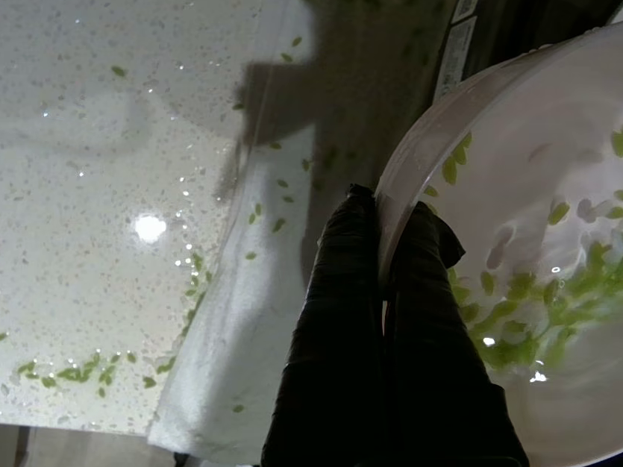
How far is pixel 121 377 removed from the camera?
361 mm

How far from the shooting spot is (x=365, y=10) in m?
0.342

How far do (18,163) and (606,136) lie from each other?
32.6 cm

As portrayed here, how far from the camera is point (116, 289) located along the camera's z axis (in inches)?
13.69

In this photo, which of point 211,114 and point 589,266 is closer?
point 589,266

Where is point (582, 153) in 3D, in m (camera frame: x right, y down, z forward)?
(0.083, -0.025, 0.147)

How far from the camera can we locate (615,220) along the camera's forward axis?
152 millimetres

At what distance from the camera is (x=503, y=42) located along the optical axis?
20.4 cm

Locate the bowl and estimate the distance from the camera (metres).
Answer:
(594, 122), 0.143 metres

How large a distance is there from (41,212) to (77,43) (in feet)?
0.361

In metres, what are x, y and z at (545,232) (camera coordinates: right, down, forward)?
(0.076, 0.000, 0.156)

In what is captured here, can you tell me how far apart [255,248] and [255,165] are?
0.060 metres

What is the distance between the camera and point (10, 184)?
0.320 m

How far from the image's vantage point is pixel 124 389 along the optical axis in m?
0.364

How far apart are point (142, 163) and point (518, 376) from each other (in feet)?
0.890

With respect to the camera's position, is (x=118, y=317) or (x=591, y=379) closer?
(x=591, y=379)

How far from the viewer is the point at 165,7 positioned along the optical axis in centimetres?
32.2

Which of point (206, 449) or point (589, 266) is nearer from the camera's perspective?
point (589, 266)
